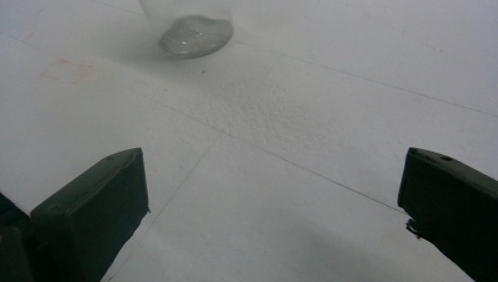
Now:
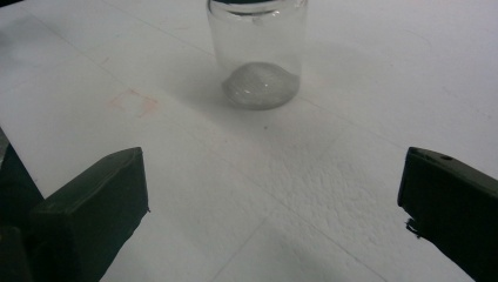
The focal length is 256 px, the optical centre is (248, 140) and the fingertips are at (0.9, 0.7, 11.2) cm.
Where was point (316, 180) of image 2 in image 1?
[254, 107]
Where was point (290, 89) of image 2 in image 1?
[224, 34]
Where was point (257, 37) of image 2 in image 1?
out of view
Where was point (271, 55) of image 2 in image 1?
[202, 7]
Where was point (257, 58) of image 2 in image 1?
[188, 11]
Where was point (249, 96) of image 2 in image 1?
[185, 47]
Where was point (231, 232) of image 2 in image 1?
[178, 164]
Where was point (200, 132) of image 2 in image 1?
[139, 86]
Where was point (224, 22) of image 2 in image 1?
out of view
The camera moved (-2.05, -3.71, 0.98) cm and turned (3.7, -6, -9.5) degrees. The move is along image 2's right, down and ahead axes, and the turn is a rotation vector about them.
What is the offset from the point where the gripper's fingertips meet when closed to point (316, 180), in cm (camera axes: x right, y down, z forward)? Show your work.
Same point in image 1: (254, 107)
Lens distortion: small
With the camera's turn undone = (254, 107) rotated by (-3.7, 6, 9.5) degrees = (285, 127)
Disparity in y = 127 - 180 = -53 px
Pixels from centre = 127 - 140 = -13 px
Depth = (focal length × move down - pixels from centre × move ahead) / disparity = (256 × (-3.71) - (-13) × 0.98) / (-53) = (-949.76 - (-12.74)) / (-53) = -937.02 / (-53) = 17.7 cm
Right of the camera = (x - centre x) × depth / focal length = (316 - 248) × 17.7 / 256 = 4.7 cm
Down from the camera = (y - centre y) × depth / focal length = (180 - 140) × 17.7 / 256 = 2.8 cm
Offset = (right, down, depth) - fingertips = (4.7, 2.8, 17.7) - (0.9, 0.7, 11.2) = (3.8, 2.1, 6.5) cm
Between the fingers? no
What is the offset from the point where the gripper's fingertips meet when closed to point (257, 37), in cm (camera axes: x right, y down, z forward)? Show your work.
Same point in image 1: out of view, so can't triangulate
Depth ≈ 18.2 cm
Right of the camera = (x - centre x) × depth / focal length = (257 - 248) × 18.2 / 256 = 0.6 cm
Down from the camera = (y - centre y) × depth / focal length = (37 - 140) × 18.2 / 256 = -7.3 cm
Offset = (right, down, depth) - fingertips = (0.6, -7.3, 18.2) - (0.9, 0.7, 11.2) = (-0.3, -8.0, 7.0) cm
Between the fingers? no
